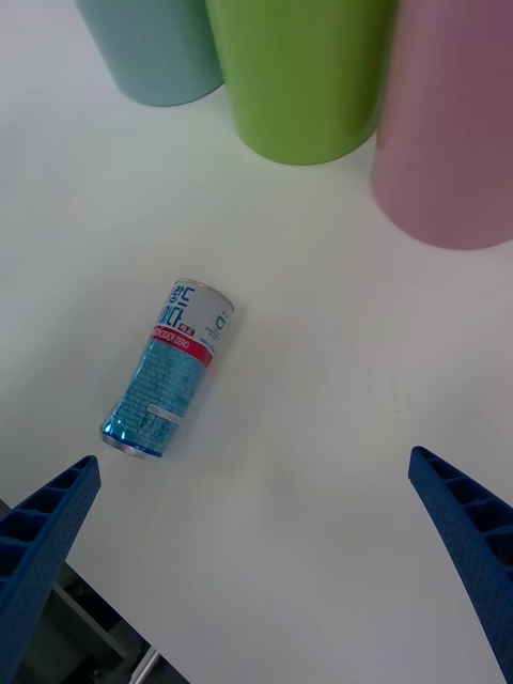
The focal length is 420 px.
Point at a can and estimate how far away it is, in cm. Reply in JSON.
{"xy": [192, 324], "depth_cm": 30.5}
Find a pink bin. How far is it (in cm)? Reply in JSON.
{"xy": [444, 155], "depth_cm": 27.2}
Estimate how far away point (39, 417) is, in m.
0.350
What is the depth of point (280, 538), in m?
0.295
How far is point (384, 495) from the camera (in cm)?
29.5
